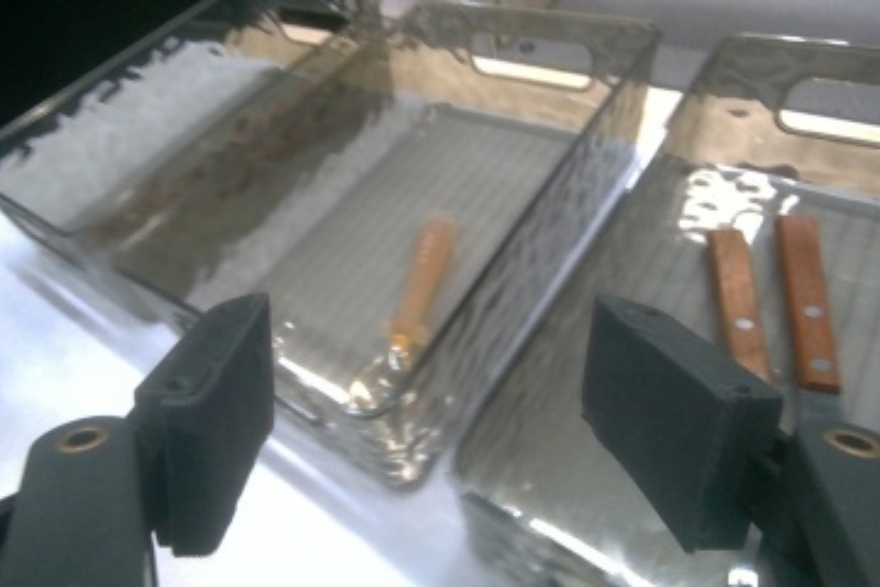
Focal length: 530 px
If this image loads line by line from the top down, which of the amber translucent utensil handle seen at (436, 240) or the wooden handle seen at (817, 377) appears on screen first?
The amber translucent utensil handle.
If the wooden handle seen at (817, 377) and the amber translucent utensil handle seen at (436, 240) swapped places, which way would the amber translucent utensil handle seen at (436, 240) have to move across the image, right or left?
Right.
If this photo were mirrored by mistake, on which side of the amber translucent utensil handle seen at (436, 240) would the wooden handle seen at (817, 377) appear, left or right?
Left.
